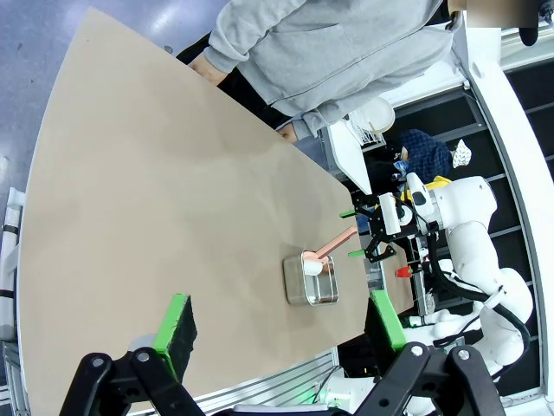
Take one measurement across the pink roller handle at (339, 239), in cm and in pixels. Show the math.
Actual size ≈ 11.5 cm
Endpoints: (317, 256), (356, 227)
Size in pixels = √((356 − 317)² + (256 − 227)²) = 49 px
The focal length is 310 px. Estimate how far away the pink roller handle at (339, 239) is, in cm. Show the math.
Distance from the camera = focal length × actual size ÷ size in pixels = 310 × 11.5 ÷ 49 = 72.8 cm
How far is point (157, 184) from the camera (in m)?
0.441
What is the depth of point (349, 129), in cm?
173.7
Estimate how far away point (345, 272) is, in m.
1.023
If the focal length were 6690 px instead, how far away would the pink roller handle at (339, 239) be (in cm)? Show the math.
Distance from the camera = focal length × actual size ÷ size in pixels = 6690 × 11.5 ÷ 49 = 1570.1 cm
